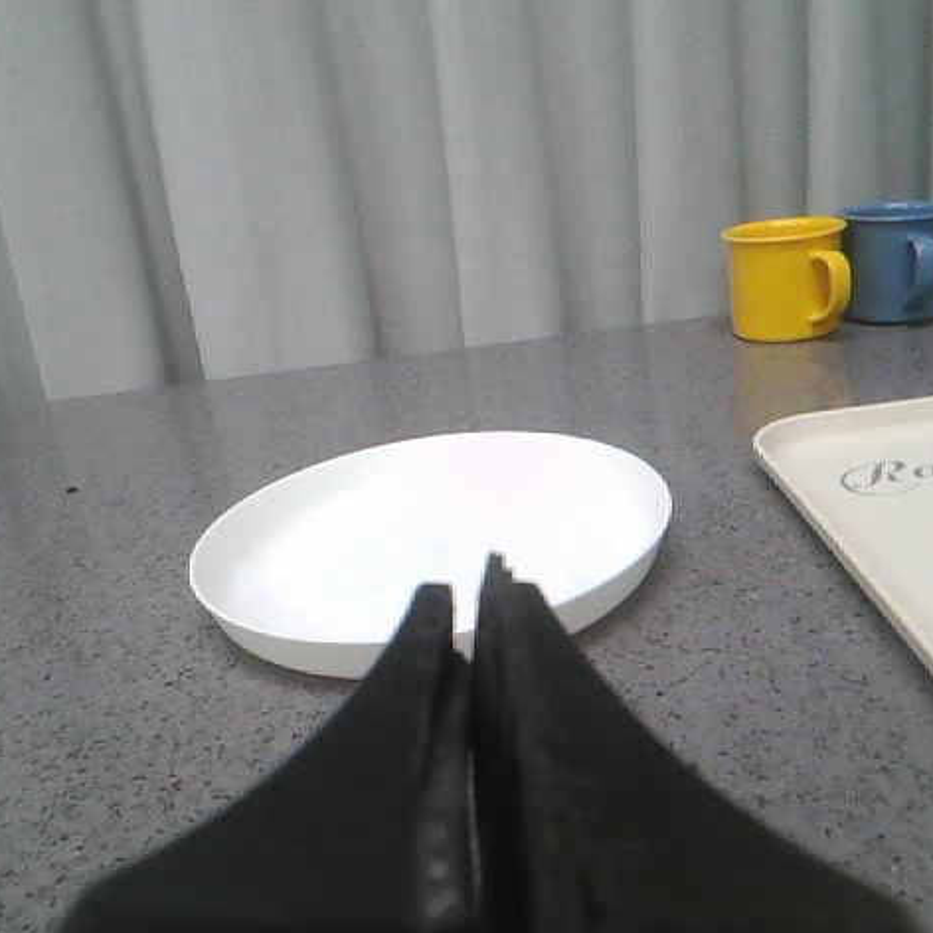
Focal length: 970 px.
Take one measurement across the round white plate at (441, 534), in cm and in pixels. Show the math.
Actual span ≈ 17.7 cm
Edges: (196, 599), (671, 496)
Span in the image = √((671 − 196)² + (599 − 496)²) = 486 px
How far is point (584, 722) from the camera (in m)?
0.083
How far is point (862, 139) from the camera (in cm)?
68.2
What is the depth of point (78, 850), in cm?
25.3
